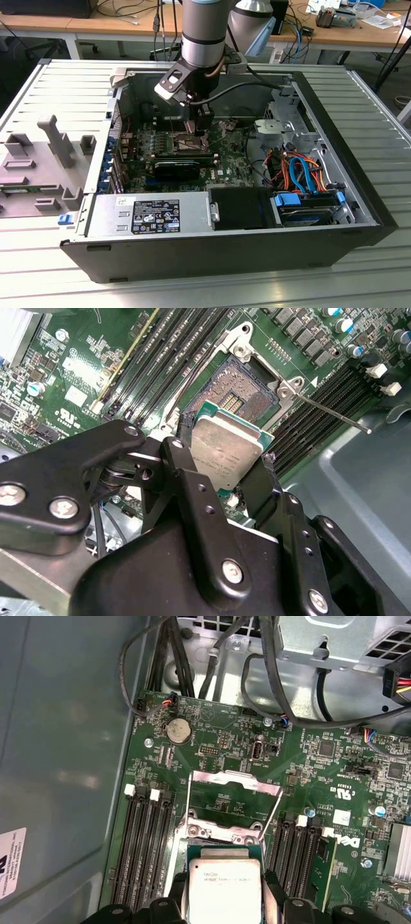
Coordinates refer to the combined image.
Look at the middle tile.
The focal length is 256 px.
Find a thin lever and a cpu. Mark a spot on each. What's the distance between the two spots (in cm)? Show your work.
Thin lever: at (333, 413), depth ≈ 15.2 cm
Cpu: at (226, 446), depth ≈ 14.7 cm
Difference in the image plane ≈ 6.8 cm
Depth difference = 15.2 - 14.7 = 0.5 cm
Distance = √(difference in the image plane² + depth difference²) = √(6.8² + 0.5²) = 6.8 cm
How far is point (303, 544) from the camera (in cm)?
8.9
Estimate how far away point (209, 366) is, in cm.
18.3
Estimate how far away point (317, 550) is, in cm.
9.0
